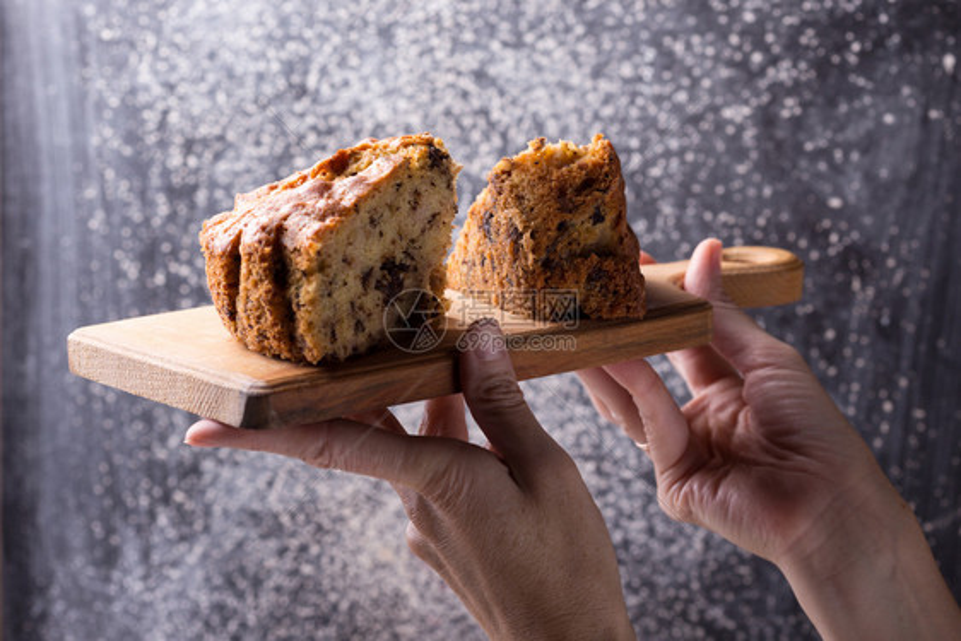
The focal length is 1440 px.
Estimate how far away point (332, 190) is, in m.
0.59
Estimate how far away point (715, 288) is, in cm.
75.7
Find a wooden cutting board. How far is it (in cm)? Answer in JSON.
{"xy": [400, 375], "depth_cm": 58.3}
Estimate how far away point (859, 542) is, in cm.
71.0
